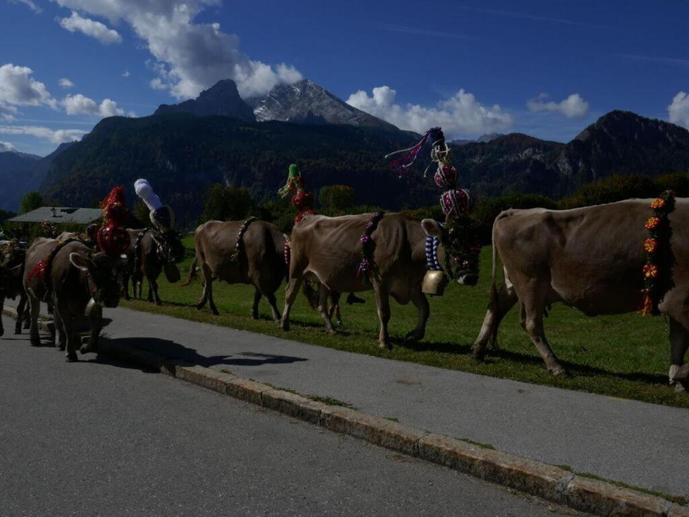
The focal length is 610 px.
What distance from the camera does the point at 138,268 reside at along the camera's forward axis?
61.2 feet

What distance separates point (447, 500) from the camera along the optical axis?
161 inches

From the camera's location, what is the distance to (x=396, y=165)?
30.8 feet

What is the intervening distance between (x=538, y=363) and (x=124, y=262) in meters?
5.96

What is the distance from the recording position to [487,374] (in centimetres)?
720

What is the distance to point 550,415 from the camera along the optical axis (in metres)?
5.61

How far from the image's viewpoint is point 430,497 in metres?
4.14

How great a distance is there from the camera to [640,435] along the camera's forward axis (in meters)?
4.99

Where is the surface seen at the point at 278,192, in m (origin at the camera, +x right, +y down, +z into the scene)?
(-1.46, -1.46, 13.51)

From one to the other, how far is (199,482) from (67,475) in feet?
3.38

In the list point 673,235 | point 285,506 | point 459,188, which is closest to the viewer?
point 285,506

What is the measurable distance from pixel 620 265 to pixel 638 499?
3342 millimetres

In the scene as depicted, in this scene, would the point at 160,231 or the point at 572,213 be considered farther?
the point at 160,231

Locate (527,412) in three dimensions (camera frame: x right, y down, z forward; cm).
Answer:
(172, 145, 569)

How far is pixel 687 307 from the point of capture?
240 inches

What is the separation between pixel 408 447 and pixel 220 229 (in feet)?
32.3

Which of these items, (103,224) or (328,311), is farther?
(328,311)

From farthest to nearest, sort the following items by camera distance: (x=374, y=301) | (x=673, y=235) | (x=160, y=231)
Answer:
(x=374, y=301) > (x=160, y=231) > (x=673, y=235)

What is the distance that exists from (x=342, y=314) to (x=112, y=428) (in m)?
11.8

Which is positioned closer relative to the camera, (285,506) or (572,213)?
(285,506)

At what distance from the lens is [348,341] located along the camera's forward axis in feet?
32.0

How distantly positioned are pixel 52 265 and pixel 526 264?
23.1ft

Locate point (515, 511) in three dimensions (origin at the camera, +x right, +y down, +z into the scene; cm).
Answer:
(111, 164, 394)
